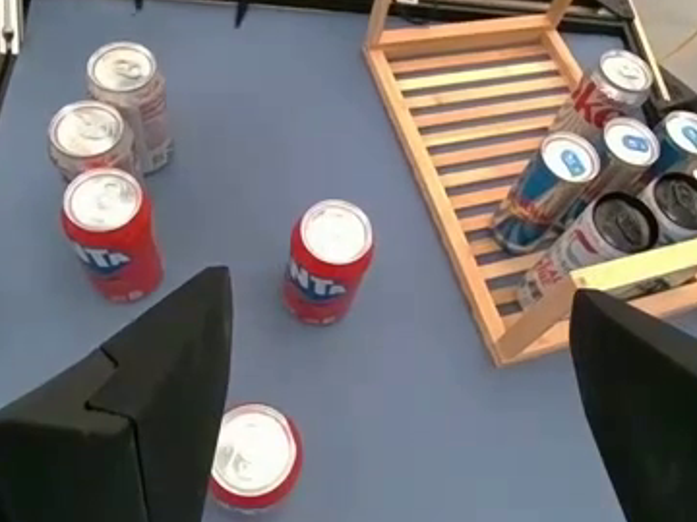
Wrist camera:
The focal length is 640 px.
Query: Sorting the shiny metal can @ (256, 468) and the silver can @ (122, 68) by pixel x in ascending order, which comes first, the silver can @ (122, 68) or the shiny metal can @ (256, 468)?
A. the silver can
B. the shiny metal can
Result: A
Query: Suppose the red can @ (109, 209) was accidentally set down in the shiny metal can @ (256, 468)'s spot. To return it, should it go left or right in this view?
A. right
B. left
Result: B
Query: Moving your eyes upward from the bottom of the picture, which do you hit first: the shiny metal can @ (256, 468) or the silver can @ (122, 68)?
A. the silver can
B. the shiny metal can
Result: B
